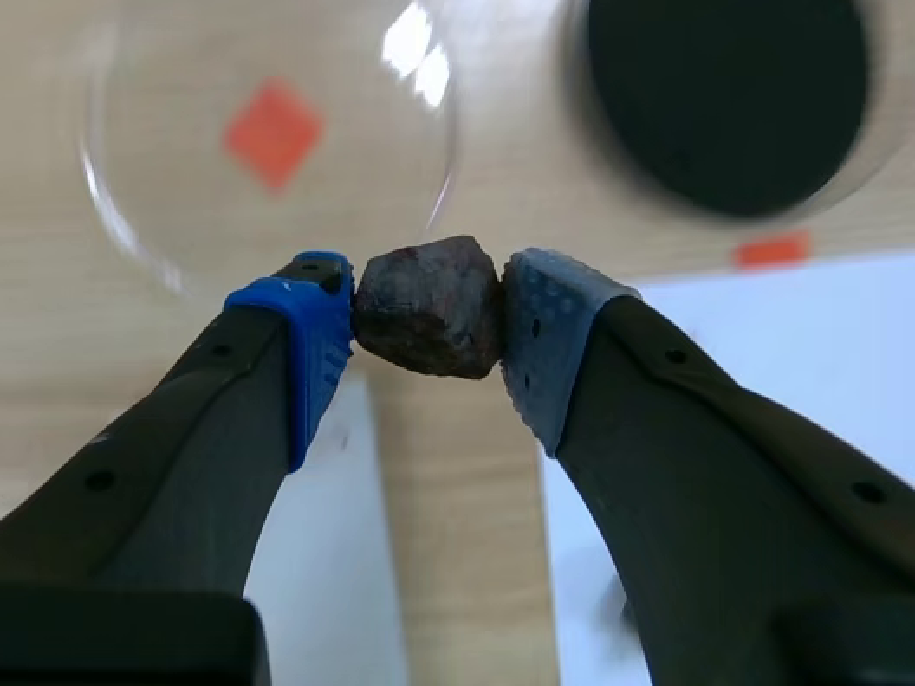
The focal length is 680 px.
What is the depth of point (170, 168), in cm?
15.9
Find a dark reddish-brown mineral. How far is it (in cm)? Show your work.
Pixel: (430, 297)
Opposite edges: (354, 307), (501, 307)
Span in pixels = 501 - 354 = 147 px
True span ~ 2.7 cm
Depth = focal length * true span / span in pixels = 680 * 2.7 / 147 = 12.5 cm
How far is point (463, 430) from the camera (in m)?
0.17
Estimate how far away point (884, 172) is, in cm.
17.6
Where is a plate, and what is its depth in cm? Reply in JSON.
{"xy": [196, 115], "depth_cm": 15.9}
